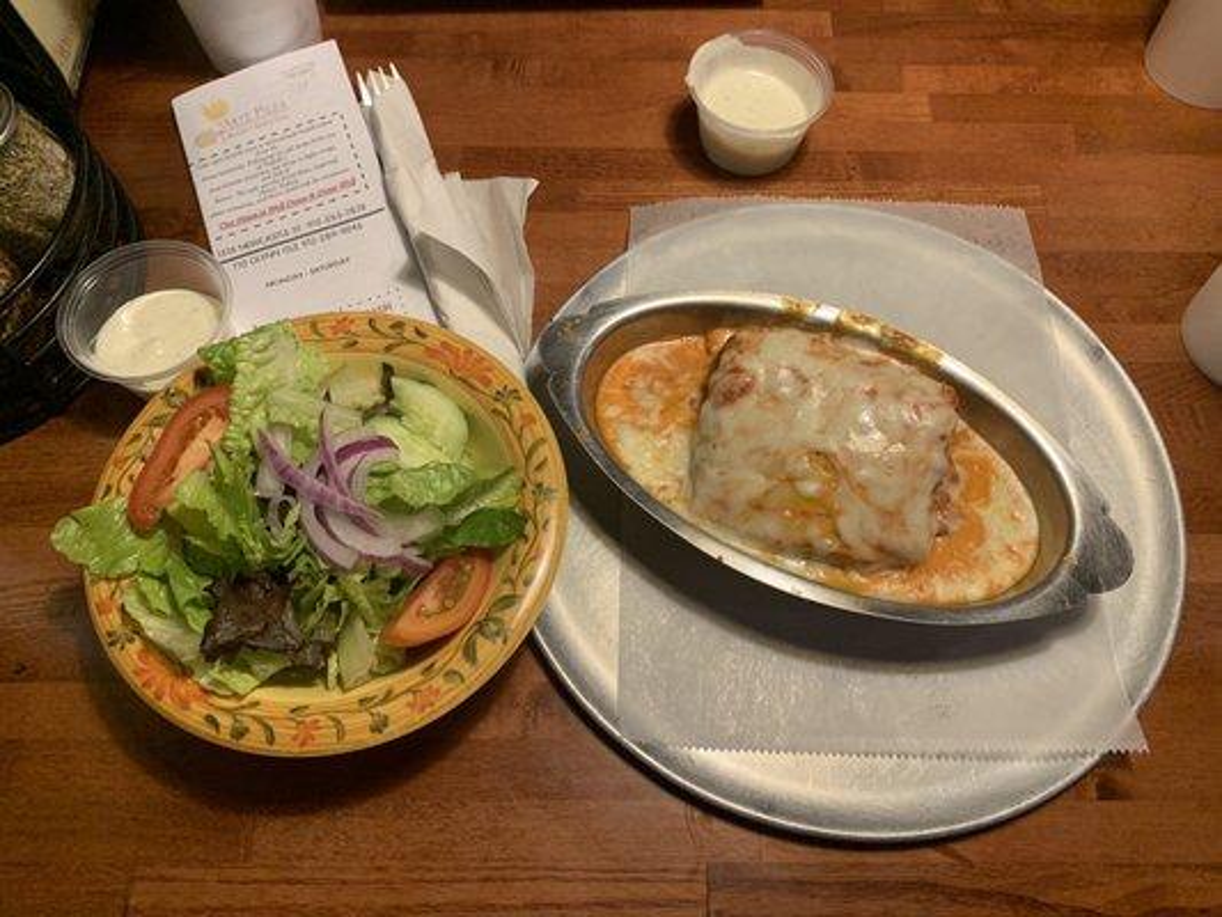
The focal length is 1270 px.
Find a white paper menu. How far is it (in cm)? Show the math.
Pixel: (294, 191)
Opposite edges: (239, 72), (347, 308)
Size in pixels = sqrt((347 - 239)^2 + (308 - 72)^2) = 260 px
Real size: about 14.3 cm
Depth = focal length * real size / size in pixels = 1270 * 14.3 / 260 = 69.8 cm
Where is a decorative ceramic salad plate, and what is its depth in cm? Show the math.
Pixel: (324, 533)
Opposite edges: (99, 633), (549, 432)
Size in pixels = sqrt((549 - 99)^2 + (633 - 432)^2) = 493 px
Real size: about 20.6 cm
Depth = focal length * real size / size in pixels = 1270 * 20.6 / 493 = 53.1 cm
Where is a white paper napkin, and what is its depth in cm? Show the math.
Pixel: (455, 225)
Opposite edges: (372, 72), (521, 367)
Size in pixels = sqrt((521 - 372)^2 + (367 - 72)^2) = 330 px
Real size: about 17.4 cm
Depth = focal length * real size / size in pixels = 1270 * 17.4 / 330 = 67.0 cm
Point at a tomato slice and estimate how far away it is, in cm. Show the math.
Pixel: (177, 455)
Opposite edges: (131, 526), (225, 386)
Size in pixels = sqrt((225 - 131)^2 + (526 - 386)^2) = 169 px
Real size: about 7.2 cm
Depth = focal length * real size / size in pixels = 1270 * 7.2 / 169 = 54.1 cm
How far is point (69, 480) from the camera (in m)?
0.633
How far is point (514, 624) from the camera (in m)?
0.514
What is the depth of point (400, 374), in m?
0.576
